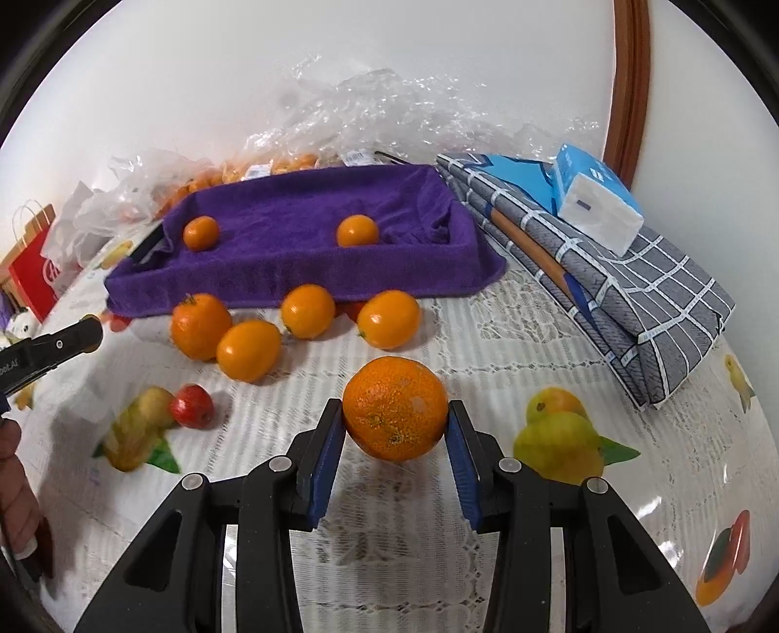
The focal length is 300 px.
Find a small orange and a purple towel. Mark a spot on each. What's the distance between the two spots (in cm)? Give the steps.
Small orange: pixel (396, 405), depth ~ 9.9 cm
Purple towel: pixel (277, 223), depth ~ 28.3 cm
Gap in the image plane ~ 18.6 cm
Depth gap = 28.3 - 9.9 = 18.4 cm
Straight-line distance = sqrt(gap in the image plane**2 + depth gap**2) = sqrt(18.6**2 + 18.4**2) = 26.2 cm
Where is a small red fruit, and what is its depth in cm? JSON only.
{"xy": [190, 405], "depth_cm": 12.6}
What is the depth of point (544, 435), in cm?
13.2
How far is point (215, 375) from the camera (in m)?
0.159
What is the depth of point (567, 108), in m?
0.366
